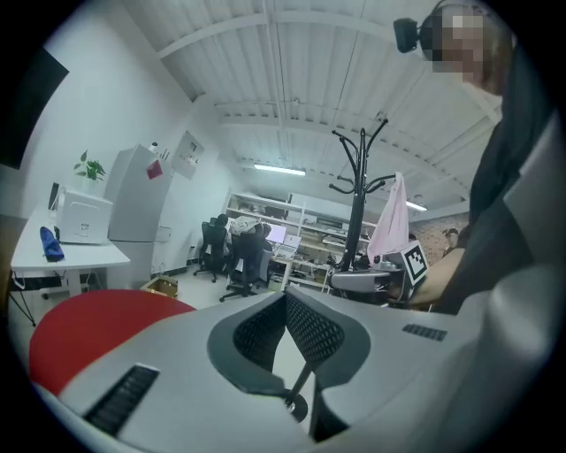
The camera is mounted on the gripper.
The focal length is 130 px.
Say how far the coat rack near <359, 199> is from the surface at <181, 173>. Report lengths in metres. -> roughly 2.11 m
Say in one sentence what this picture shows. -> A wide-angle view from a gripper shows a white-walled workspace with furniture, people and shelving.
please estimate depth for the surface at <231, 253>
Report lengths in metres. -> roughly 1.76 m
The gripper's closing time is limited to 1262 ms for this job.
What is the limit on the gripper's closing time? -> The gripper's closing time is limited to 1262 ms.
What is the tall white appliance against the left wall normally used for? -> Keeping food and drinks cold.
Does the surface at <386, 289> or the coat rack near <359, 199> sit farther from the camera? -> the coat rack near <359, 199>
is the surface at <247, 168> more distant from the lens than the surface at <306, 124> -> yep
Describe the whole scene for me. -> The camera looks past a gripper with dark, textured fingers into a room with a white ribbed ceiling and strip lights. On the left are a white table, a plant and a fridge, while desk chairs and shelves fill the back. On the right, a pink cloth hangs from a black stand near a person whose face is pixelated.
